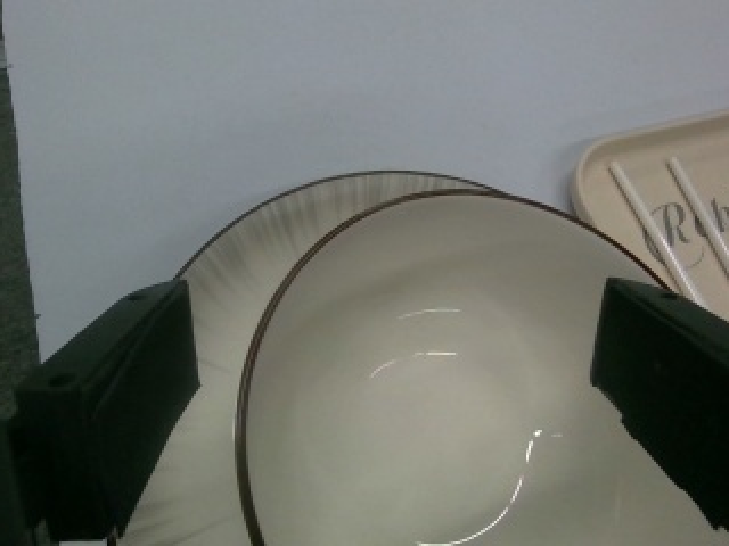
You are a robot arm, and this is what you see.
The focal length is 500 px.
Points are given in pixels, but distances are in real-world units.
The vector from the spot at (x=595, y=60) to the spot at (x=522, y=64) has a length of 0.046 m.
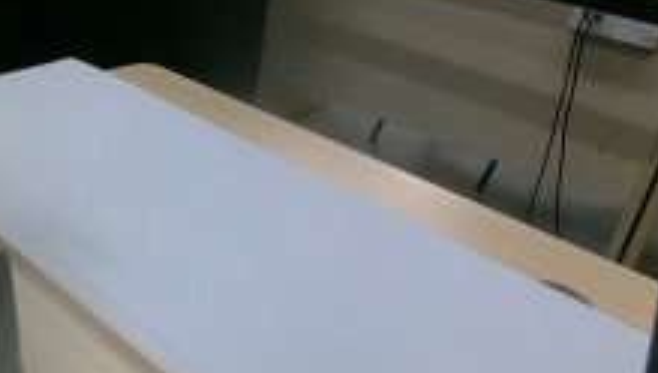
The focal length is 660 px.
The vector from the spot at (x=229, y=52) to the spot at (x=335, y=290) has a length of 1.095 m.
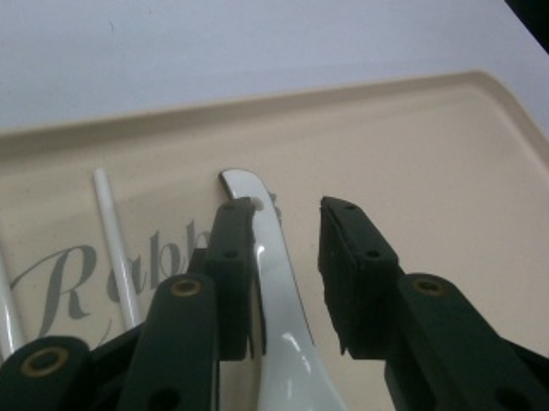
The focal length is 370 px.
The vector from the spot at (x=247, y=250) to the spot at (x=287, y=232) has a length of 0.066 m.
